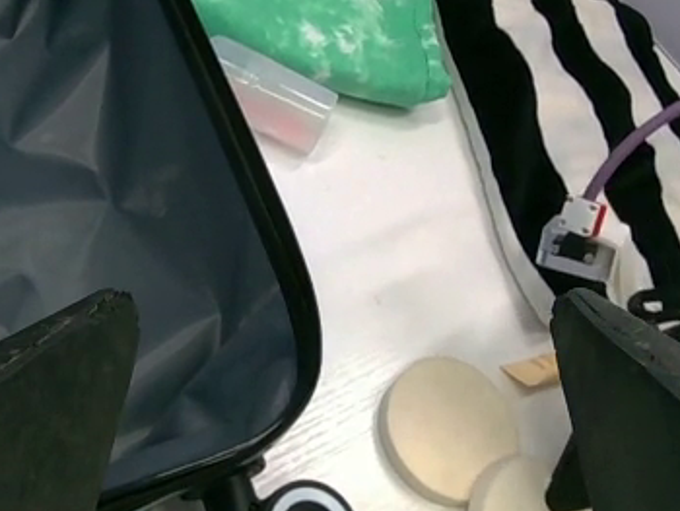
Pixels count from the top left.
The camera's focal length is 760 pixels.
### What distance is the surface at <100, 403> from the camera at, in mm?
131

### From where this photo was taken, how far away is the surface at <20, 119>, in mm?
473

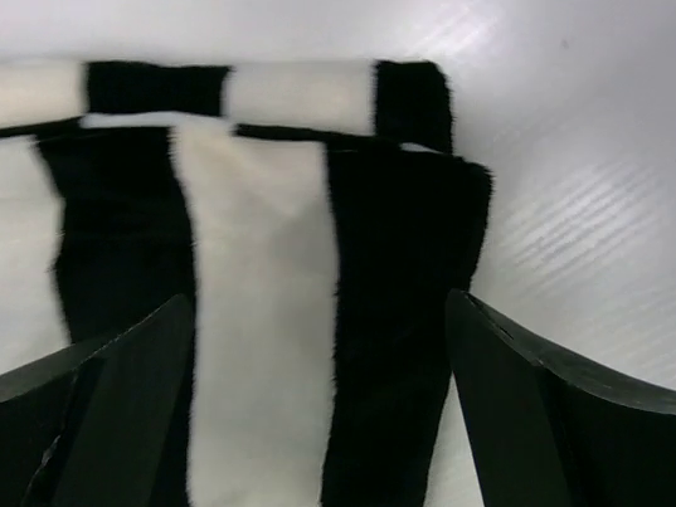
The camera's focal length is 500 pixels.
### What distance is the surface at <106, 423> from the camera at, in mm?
96

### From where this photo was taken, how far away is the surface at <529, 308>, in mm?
197

